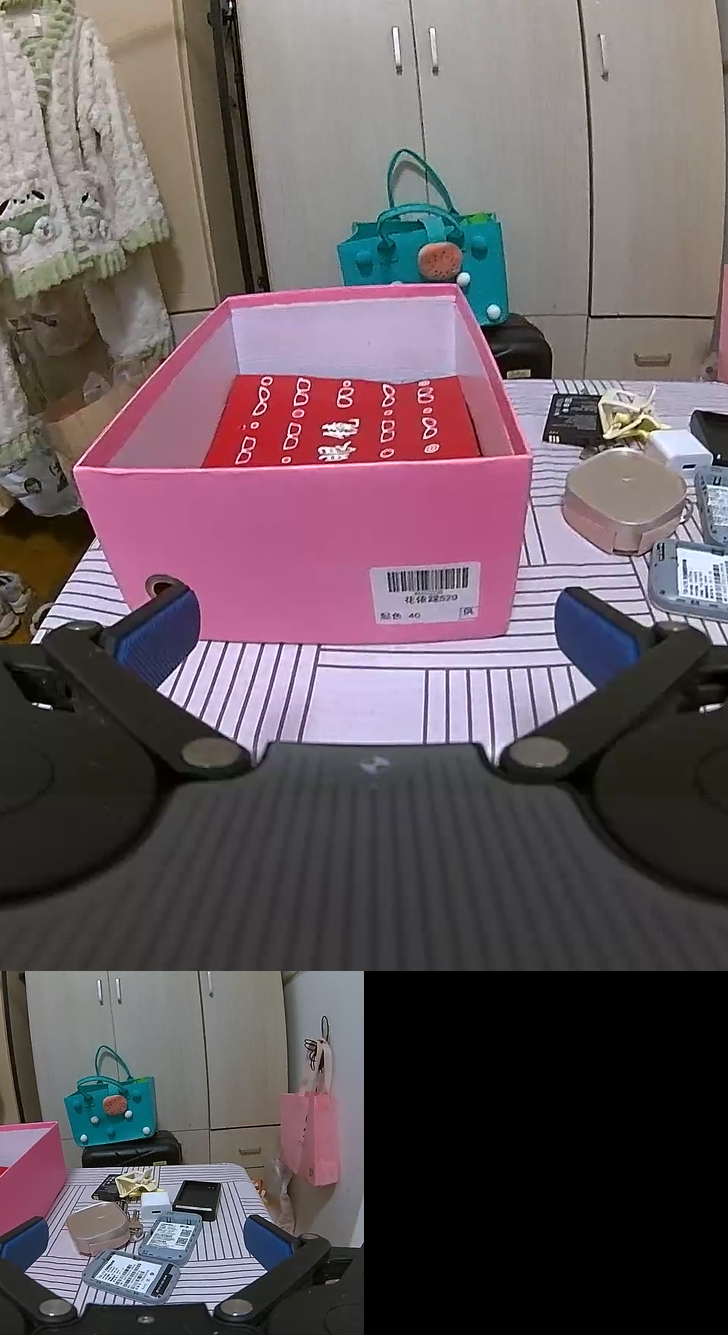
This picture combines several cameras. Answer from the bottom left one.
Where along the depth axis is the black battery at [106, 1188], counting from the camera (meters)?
0.496m
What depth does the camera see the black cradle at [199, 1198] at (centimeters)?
43.8cm
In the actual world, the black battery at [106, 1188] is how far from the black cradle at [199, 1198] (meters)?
0.153m
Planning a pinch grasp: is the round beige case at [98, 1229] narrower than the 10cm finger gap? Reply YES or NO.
YES
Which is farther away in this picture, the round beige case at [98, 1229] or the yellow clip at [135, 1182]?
The yellow clip
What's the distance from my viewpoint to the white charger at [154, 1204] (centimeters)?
42.0cm
